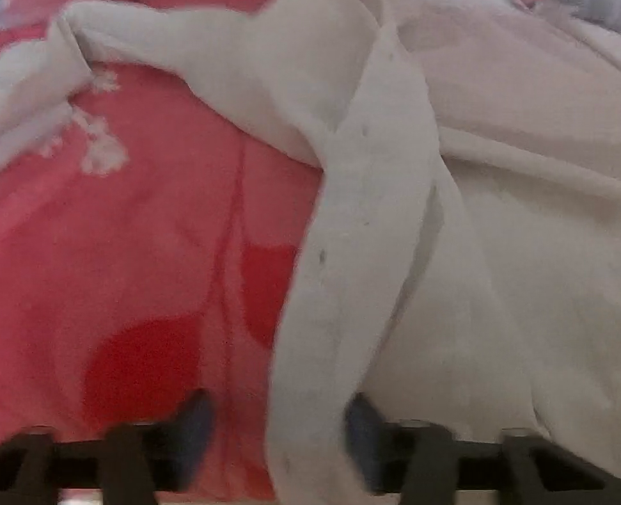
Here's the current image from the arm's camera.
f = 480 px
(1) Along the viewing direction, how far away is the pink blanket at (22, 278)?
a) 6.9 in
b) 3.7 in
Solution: a)
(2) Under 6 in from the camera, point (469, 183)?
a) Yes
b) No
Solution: b)
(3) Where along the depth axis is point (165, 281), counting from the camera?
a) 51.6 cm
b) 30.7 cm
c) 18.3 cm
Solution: c)
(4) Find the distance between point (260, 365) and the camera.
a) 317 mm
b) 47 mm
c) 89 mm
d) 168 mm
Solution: d)
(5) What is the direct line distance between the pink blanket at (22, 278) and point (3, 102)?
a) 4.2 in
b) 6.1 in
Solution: a)
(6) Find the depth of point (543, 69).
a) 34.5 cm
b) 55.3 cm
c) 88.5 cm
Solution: a)
